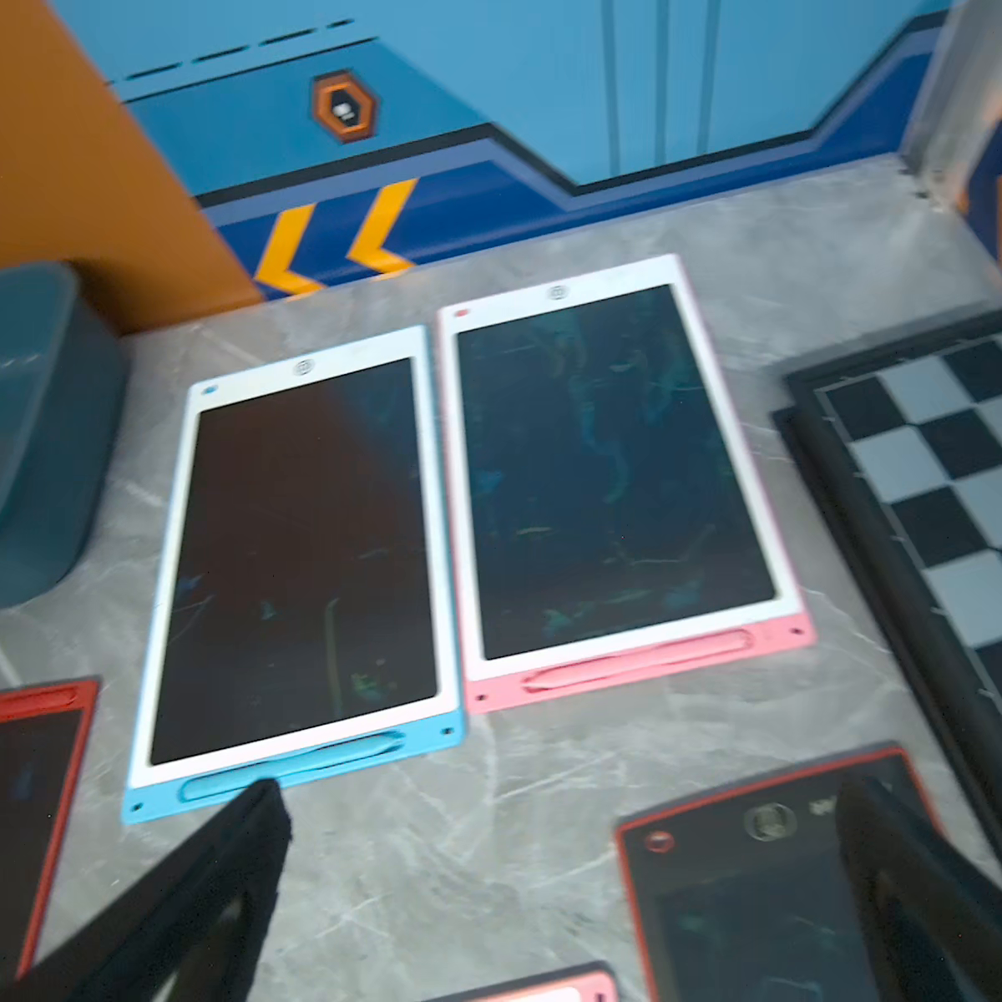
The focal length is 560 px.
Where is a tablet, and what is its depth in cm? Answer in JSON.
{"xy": [622, 572], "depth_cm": 32.7}
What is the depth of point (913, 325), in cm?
38.4
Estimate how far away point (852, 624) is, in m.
0.301
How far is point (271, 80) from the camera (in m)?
0.375
